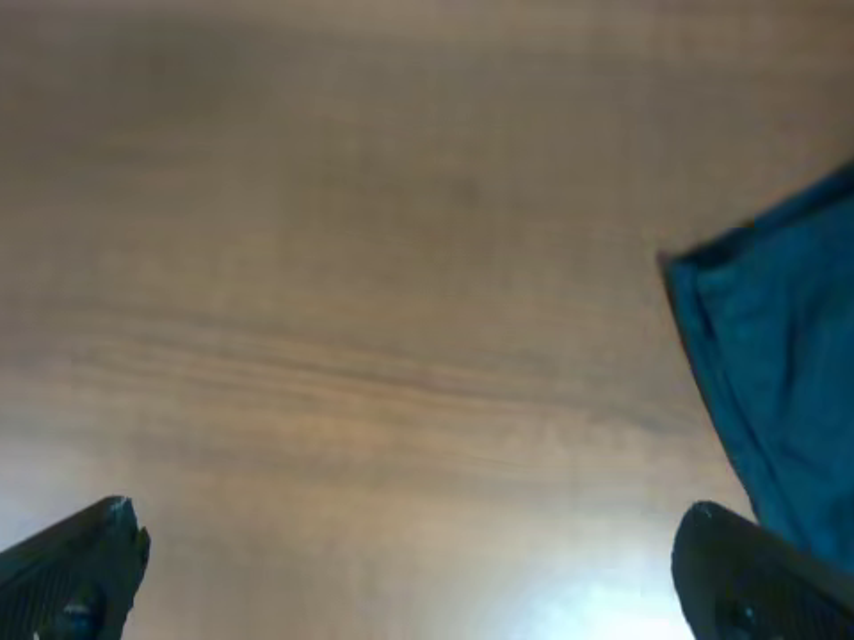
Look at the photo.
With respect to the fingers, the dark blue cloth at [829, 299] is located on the right.
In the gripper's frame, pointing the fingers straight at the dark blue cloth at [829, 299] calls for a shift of 28.8 centimetres right and 8.0 centimetres down.
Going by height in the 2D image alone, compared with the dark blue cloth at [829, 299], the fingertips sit lower.
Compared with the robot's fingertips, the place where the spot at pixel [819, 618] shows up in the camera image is lower.
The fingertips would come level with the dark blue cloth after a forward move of 29.3 centimetres.
